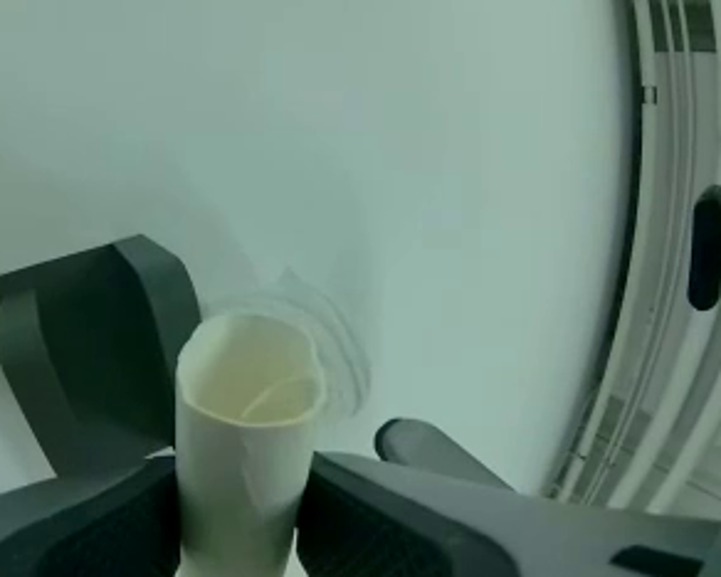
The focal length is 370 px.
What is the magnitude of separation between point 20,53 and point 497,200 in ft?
1.630

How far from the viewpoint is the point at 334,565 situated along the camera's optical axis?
0.260 feet

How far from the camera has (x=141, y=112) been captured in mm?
175

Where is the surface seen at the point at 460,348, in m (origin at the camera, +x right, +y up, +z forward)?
(0.131, -0.077, 0.506)

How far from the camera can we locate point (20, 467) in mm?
164

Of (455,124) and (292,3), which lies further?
(455,124)

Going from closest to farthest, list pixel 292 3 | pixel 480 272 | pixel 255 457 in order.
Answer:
pixel 255 457, pixel 292 3, pixel 480 272

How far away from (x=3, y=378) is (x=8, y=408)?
0.072 ft

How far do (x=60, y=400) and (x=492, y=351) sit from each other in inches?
22.22

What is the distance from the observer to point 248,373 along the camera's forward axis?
0.083 meters

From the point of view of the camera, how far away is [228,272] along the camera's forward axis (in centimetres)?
24.3

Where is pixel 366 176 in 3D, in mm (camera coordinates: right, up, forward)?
(8, 93, 312)

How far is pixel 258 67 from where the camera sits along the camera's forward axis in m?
0.220

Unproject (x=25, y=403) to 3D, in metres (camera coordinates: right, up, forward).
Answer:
(-0.133, -0.050, 0.108)

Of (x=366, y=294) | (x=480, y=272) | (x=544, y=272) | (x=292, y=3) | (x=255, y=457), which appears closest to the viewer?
(x=255, y=457)

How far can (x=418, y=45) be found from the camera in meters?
0.323

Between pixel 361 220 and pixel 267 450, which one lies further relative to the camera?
pixel 361 220

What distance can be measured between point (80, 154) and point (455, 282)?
0.399 metres

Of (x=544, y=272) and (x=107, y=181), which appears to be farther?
(x=544, y=272)

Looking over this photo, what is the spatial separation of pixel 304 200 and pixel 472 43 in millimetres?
287

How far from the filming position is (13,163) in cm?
13.1

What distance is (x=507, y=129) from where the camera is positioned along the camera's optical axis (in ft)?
1.533

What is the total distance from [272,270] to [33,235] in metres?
0.164
